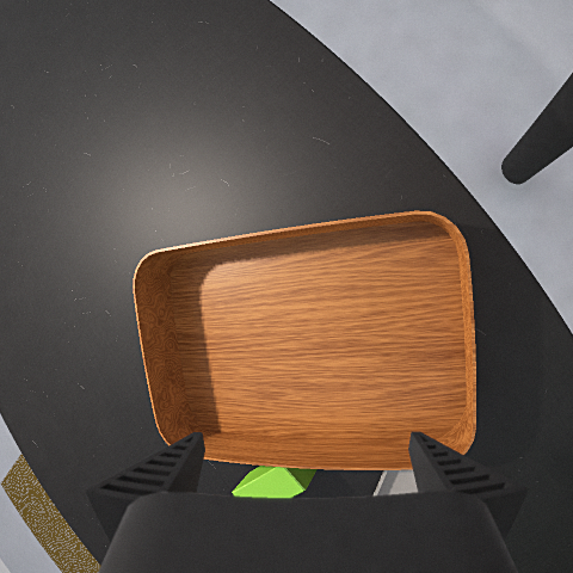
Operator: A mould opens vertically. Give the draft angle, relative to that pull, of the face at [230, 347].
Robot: 90°
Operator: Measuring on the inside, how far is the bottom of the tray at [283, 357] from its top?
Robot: 44 millimeters
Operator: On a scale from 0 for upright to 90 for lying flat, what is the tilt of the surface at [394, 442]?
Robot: 2°
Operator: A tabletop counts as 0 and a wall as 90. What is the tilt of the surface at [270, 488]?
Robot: 0°
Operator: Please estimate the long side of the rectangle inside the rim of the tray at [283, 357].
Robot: 218 millimeters
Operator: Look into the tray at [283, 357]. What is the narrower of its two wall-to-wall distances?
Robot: 148 millimeters
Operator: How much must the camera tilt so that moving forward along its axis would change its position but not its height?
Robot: 70°
